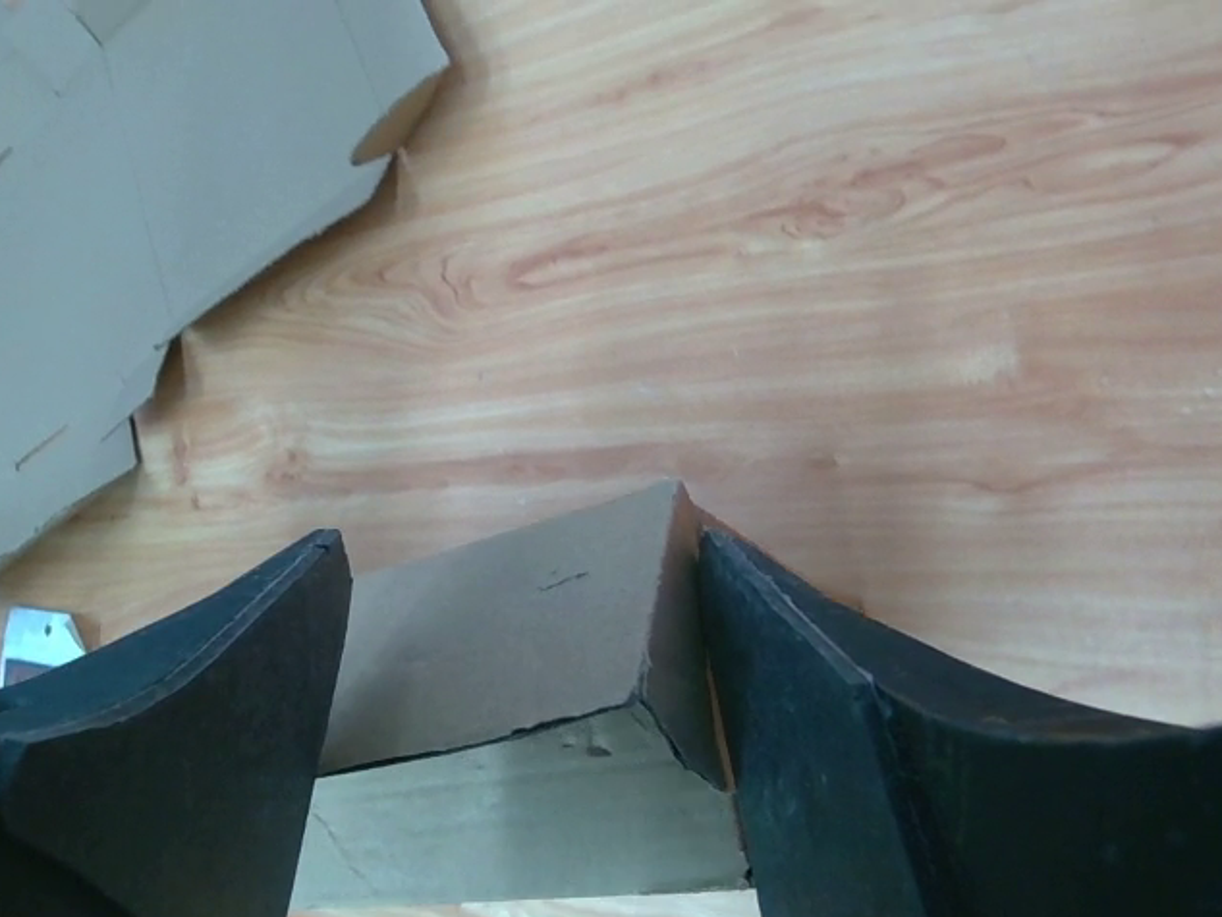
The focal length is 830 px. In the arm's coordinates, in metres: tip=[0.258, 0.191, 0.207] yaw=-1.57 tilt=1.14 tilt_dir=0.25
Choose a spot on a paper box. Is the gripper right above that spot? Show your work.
Paper box: at (524, 780)
Where the gripper would land: (531, 563)
Gap right in the image ≈ 0.009 m
Gap up in the image ≈ -0.036 m
Image right, in the arm's axes = (cos(yaw), sin(yaw)) = (cos(-1.57), sin(-1.57)) = (0.001, -1.000)
Image up, in the arm's axes = (-sin(yaw), cos(yaw)) = (1.000, 0.001)
Move = gap right × image right + gap up × image up = 0.009 × (0.001, -1.000) + (-0.036) × (1.000, 0.001) = (-0.036, -0.009) m
Target = tip + move = (0.258, 0.191) + (-0.036, -0.009) = (0.222, 0.182) m
Length of the move = √((-0.036)² + (-0.009)²) = 0.037 m
Lined up (within 0.02 m)? 0.037 ≥ 0.02, so no
